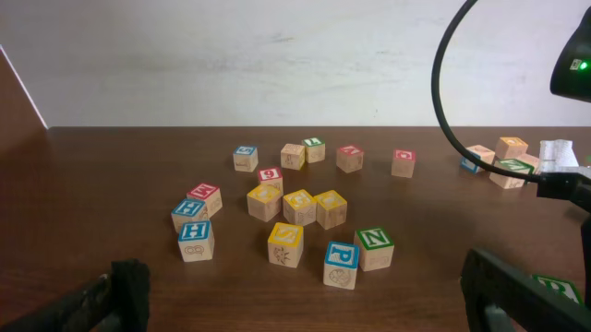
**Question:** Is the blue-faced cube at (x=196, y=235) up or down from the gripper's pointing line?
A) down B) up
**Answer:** A)

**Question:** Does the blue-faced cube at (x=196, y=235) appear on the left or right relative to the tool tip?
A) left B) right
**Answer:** A)

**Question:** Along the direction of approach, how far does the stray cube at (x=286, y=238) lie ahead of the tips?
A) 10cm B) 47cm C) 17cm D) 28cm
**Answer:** C)

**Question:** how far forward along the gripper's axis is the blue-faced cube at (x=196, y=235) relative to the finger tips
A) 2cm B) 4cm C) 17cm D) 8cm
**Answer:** C)

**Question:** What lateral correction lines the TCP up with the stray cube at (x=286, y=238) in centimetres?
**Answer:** 1cm to the left

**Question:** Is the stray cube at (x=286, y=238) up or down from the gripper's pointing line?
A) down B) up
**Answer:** A)

